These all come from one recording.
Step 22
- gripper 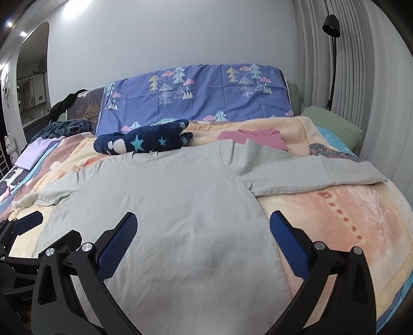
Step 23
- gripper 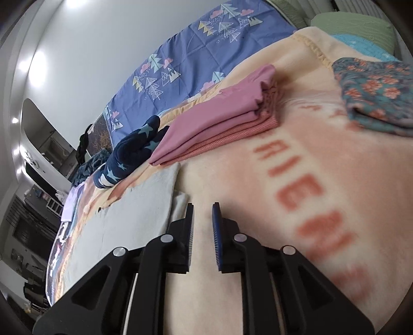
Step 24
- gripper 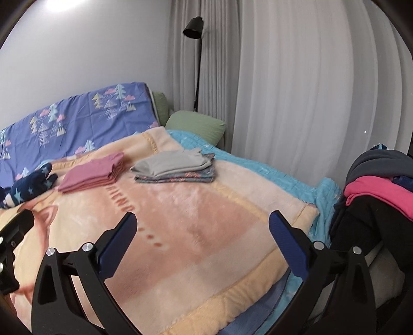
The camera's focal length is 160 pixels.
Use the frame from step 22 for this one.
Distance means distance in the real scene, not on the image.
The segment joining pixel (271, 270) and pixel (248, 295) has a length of 44mm.
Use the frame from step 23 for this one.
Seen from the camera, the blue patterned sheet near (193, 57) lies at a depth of 773mm.
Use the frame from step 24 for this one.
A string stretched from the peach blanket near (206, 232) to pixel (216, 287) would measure 99mm.
